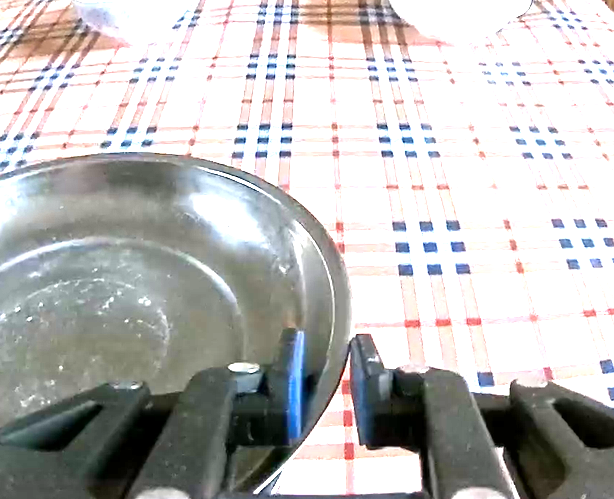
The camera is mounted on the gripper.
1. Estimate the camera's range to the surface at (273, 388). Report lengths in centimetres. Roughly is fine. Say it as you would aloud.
ten centimetres
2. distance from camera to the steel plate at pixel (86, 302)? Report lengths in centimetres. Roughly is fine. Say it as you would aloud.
twenty centimetres
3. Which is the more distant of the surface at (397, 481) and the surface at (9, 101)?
the surface at (9, 101)
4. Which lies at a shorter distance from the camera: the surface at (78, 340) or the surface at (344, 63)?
the surface at (78, 340)
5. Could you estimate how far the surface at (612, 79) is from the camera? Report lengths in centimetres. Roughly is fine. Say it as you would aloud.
forty-one centimetres
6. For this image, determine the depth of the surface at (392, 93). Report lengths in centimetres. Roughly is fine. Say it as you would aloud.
forty-one centimetres
